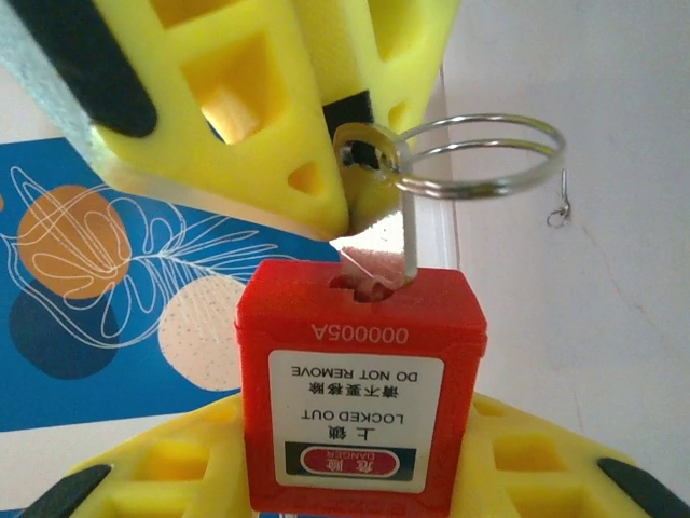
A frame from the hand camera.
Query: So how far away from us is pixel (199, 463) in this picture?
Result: I'd say 6.8cm.
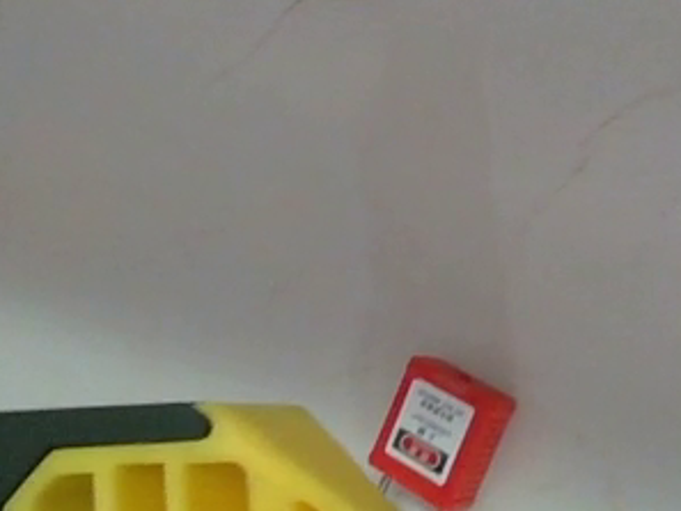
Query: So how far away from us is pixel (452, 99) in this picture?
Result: I'd say 35.6cm.
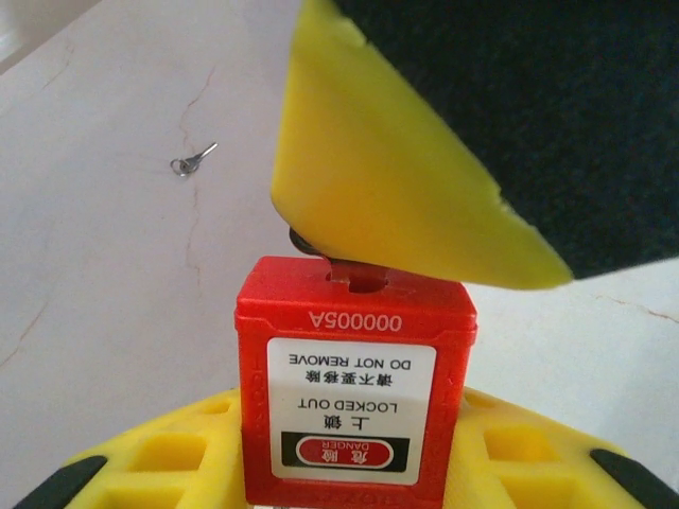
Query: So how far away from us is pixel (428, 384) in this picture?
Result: I'd say 6.8cm.
